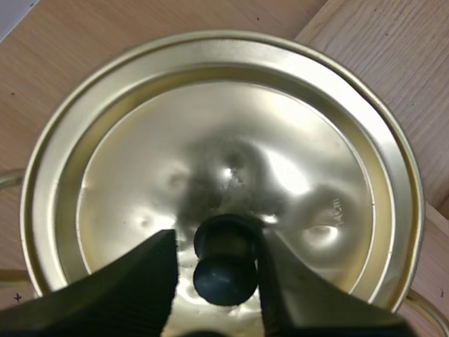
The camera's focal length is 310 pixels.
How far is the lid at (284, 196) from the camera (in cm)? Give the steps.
Physical span ~ 15.9 cm
Opposite edges: (30, 163), (422, 214)
Span in the image = sqrt((422 - 30)**2 + (214 - 163)**2) = 395 px
Distance from the camera = focal length * physical span / span in the image = 310 * 15.9 / 395 = 12.5 cm
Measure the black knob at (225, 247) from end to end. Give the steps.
Physical span ~ 3.5 cm
Opposite edges: (225, 215), (225, 305)
Span in the image = 305 - 215 = 90 px
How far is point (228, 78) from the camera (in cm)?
12.3
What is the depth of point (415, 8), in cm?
21.5
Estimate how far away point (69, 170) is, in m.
0.121
